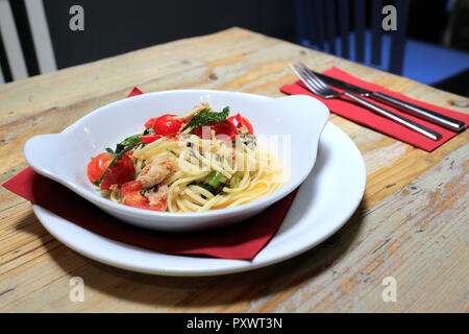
Estimate the real-world distance between the linguine pasta seen at (199, 167) and the white plate seen at (293, 233). Measure in cm. Leave out the unit.
11.3
Give the true size of the linguine pasta seen at (199, 167) along its longest axis. Measure in cm. Leave out the unit.
15.7
For a 1cm opening, is the cherry tomato half seen at (113, 172) narrow enough?
no
